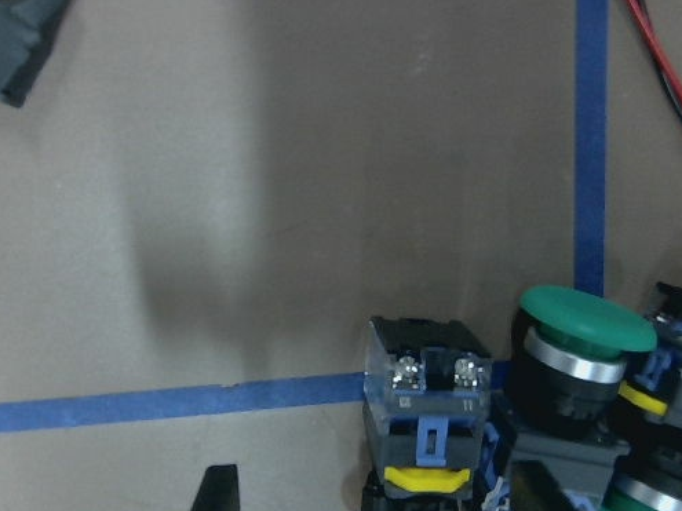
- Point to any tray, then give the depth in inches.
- tray not visible
